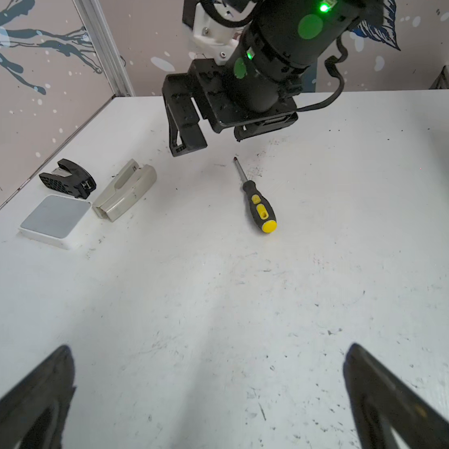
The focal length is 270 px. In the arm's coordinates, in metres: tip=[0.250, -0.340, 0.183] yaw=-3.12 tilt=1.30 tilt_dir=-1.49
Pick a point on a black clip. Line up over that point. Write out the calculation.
Black clip: at (69, 180)
Going straight down, the gripper lands at: (254, 440)
Gap right in the picture ≈ -0.258 m
Gap up in the picture ≈ 0.316 m
Picture right, in the arm's axes = (cos(yaw), sin(yaw)) = (cos(-3.12), sin(-3.12)) = (-1.000, -0.022)
Picture up, in the arm's axes = (-sin(yaw), cos(yaw)) = (0.022, -1.000)
Move = gap right × picture right + gap up × picture up = -0.258 × (-1.000, -0.022) + 0.316 × (0.022, -1.000) = (0.265, -0.310) m
New position = tip + move = (0.250, -0.340) + (0.265, -0.310) = (0.515, -0.650) m
Length of the move = √(0.265² + (-0.310)²) = 0.408 m
Lined up to begin with (within 0.02 m)? 0.408 ≥ 0.02, so no
